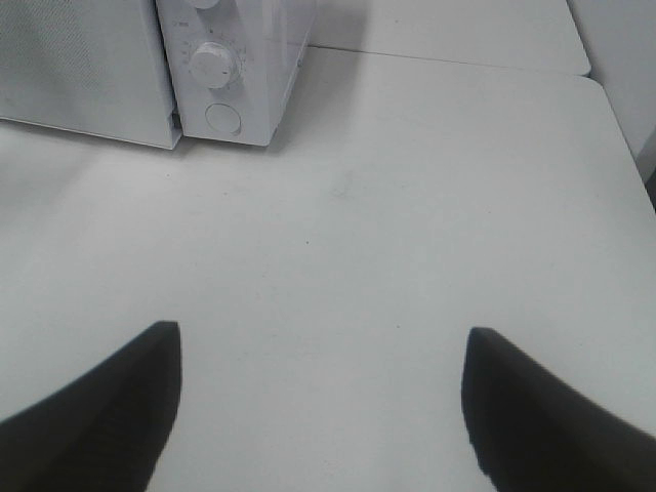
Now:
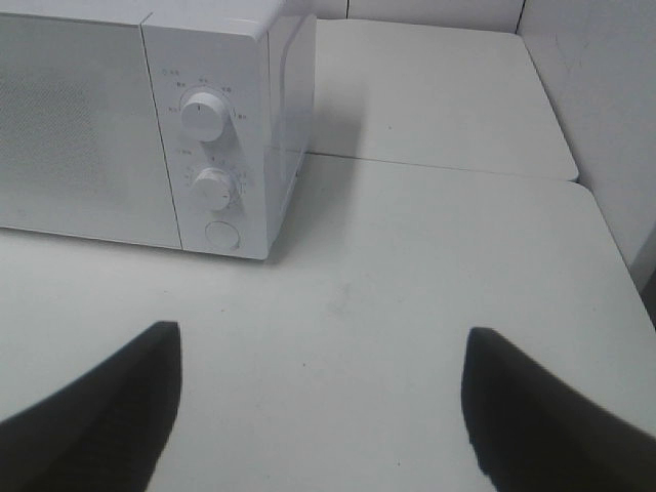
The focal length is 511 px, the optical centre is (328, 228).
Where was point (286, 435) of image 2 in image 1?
[290, 302]
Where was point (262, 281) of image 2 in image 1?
[265, 167]
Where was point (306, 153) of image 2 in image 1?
[309, 45]
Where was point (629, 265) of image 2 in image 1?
[636, 157]
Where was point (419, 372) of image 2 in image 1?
[420, 250]
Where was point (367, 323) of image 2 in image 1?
[369, 207]
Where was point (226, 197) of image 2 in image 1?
[225, 73]
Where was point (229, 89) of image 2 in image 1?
out of view
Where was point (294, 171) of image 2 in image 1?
[296, 60]
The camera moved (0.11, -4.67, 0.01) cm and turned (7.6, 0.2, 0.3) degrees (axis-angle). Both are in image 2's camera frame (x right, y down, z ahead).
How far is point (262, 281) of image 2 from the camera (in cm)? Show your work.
Match in image 1: (265, 167)
Lens distortion: small
With the camera's turn undone = (265, 167) rotated by (-7.6, -0.2, -0.3) degrees = (263, 235)
Shift in y = 235 - 281 = -46 px
Pixels from centre = 235 - 228 = 7 px
Depth = (focal length * move down - pixels from centre * move ahead) / shift = (511 * (-4.67) - 7 * 0.01) / (-46) = (-2386.37 - 0.07) / (-46) = -2386.44 / (-46) = 51.9 cm
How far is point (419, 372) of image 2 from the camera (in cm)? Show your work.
Match in image 1: (420, 250)
Lens distortion: small
With the camera's turn undone = (420, 250) rotated by (-7.6, -0.2, -0.3) degrees = (420, 318)
Shift in y = 318 - 372 = -54 px
Pixels from centre = 318 - 228 = 90 px
Depth = (focal length * move down - pixels from centre * move ahead) / shift = (511 * (-4.67) - 90 * 0.01) / (-54) = (-2386.37 - 0.9) / (-54) = -2387.27 / (-54) = 44.2 cm
